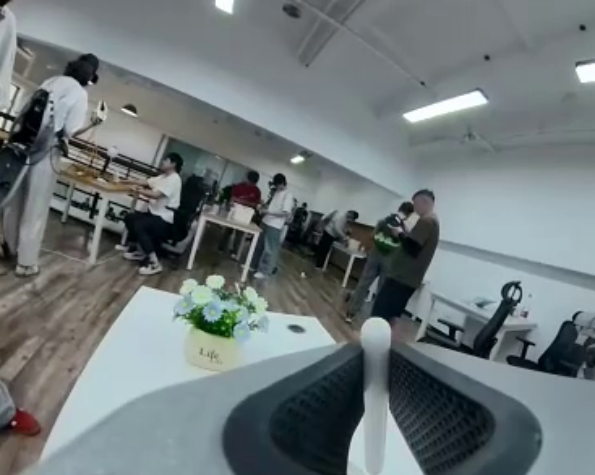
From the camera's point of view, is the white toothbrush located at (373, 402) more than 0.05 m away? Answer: Yes
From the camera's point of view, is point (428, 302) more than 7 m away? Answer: No
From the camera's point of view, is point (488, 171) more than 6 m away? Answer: No
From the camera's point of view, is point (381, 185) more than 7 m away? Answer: No
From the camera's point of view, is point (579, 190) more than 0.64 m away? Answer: Yes
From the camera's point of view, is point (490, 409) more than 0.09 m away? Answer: No
